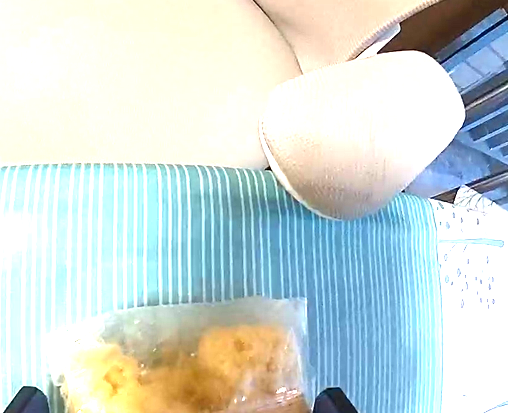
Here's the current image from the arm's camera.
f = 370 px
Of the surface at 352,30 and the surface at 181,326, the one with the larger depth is the surface at 352,30.
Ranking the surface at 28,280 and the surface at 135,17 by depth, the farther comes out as the surface at 135,17.
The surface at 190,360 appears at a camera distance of 10.0 centimetres.
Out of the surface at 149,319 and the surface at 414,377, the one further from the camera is the surface at 414,377.
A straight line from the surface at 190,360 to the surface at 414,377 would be 13.4 centimetres long.
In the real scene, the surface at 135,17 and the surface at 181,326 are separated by 42.4 centimetres, point to point.
